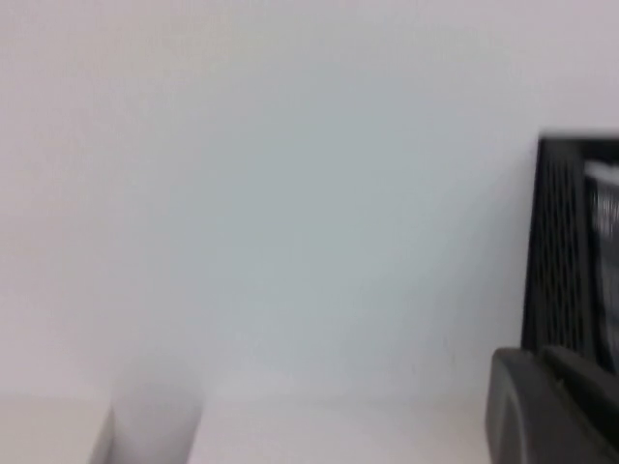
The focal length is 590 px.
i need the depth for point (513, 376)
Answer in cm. 9.9 centimetres.
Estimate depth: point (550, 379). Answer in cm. 9.6 centimetres.
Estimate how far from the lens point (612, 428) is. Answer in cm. 8.6 centimetres.
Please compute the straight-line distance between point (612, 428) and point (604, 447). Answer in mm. 10 millimetres.
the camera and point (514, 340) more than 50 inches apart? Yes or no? No.
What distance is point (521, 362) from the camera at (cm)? 10.3 centimetres.
